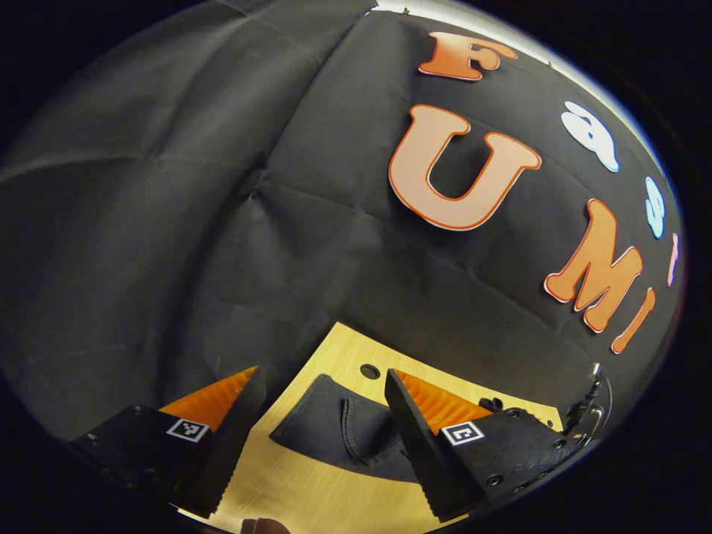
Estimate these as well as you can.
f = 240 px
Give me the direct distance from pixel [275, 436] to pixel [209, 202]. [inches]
~20.5 inches

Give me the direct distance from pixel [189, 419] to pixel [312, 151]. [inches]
~24.3 inches

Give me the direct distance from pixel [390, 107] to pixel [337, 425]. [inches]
~32.9 inches

